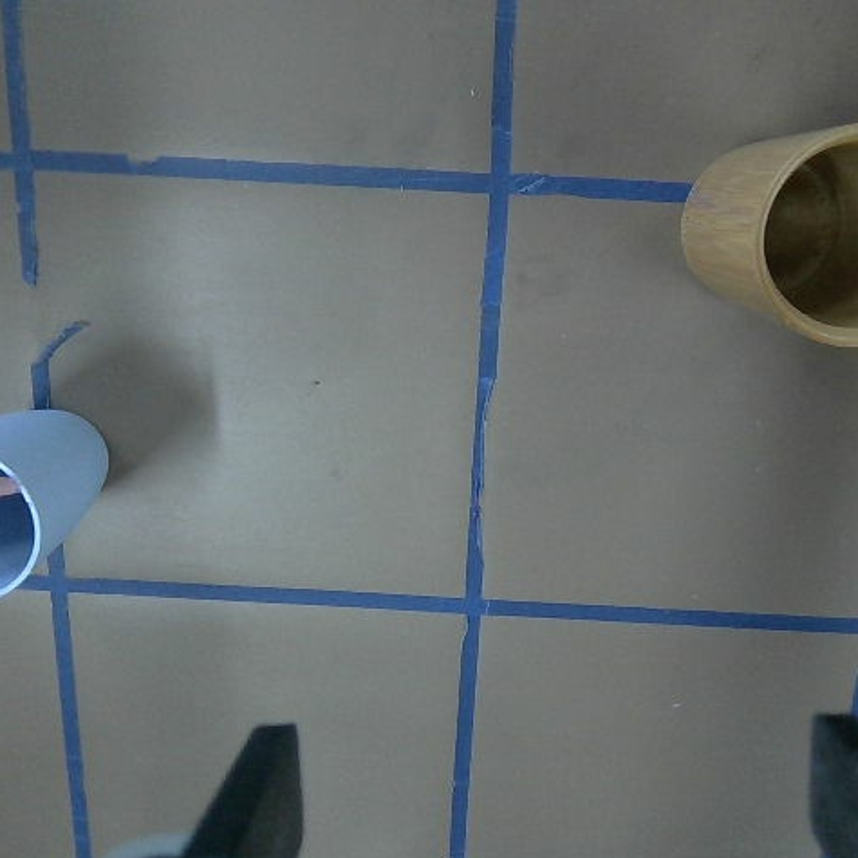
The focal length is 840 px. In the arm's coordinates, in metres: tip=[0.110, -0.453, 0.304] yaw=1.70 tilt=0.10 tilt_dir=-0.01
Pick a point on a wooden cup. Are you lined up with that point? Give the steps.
Wooden cup: pixel (835, 230)
Going straight down, the gripper lands at: (517, 421)
Offset right in the image ≈ 0.159 m
Offset up in the image ≈ 0.098 m
Image right, in the arm's axes = (cos(yaw), sin(yaw)) = (cos(1.70), sin(1.70)) = (-0.129, 0.992)
Image up, in the arm's axes = (-sin(yaw), cos(yaw)) = (-0.992, -0.129)
Move = offset right × image right + offset up × image up = 0.159 × (-0.129, 0.992) + 0.098 × (-0.992, -0.129) = (-0.118, 0.145) m
Target = tip + move = (0.110, -0.453) + (-0.118, 0.145) = (-0.008, -0.308) m
Length of the move = √((-0.118)² + 0.145²) = 0.187 m
Lined up (within 0.02 m)? 0.187 ≥ 0.02, so no
